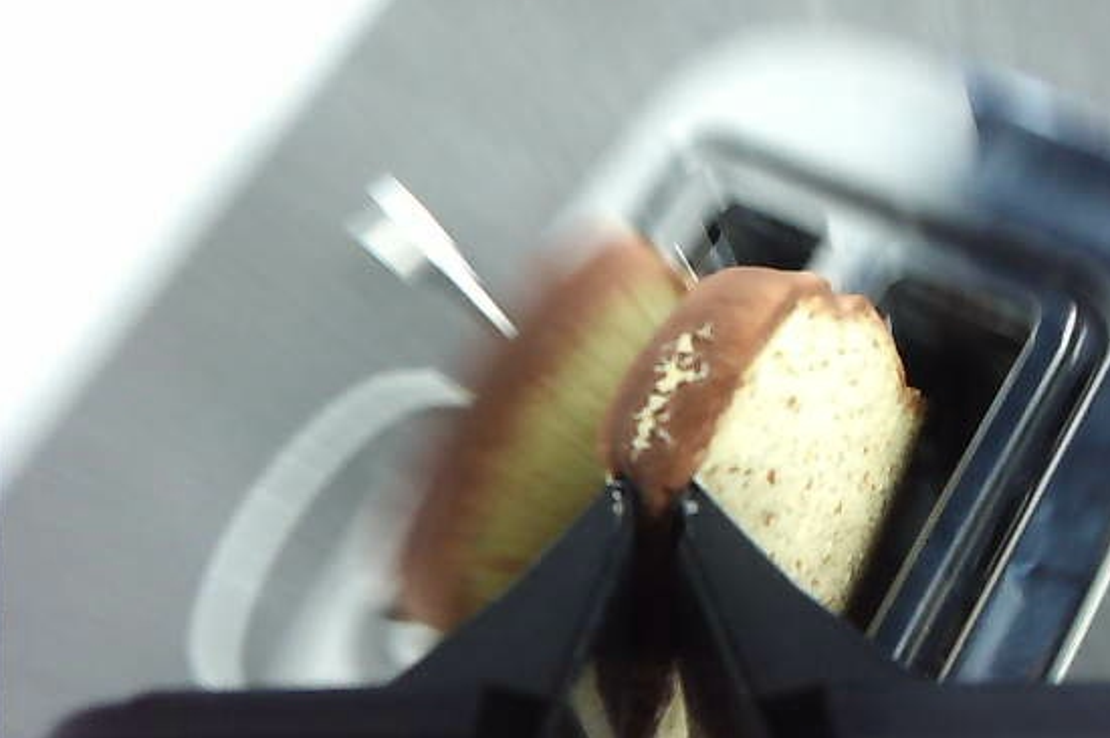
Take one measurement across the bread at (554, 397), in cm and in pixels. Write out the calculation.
Physical span ≈ 10.9 cm
Endpoints: (435, 625), (639, 238)
Span in the image = √((639 - 435)² + (625 - 238)²) = 437 px
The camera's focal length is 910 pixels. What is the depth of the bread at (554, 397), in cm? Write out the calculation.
Distance from the camera = focal length × physical span / span in the image = 910 × 10.9 / 437 = 22.7 cm
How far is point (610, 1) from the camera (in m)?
0.579
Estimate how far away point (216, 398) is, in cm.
54.1
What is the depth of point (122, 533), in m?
0.520
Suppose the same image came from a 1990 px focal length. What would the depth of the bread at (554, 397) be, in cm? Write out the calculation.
Distance from the camera = focal length × physical span / span in the image = 1990 × 10.9 / 437 = 49.6 cm
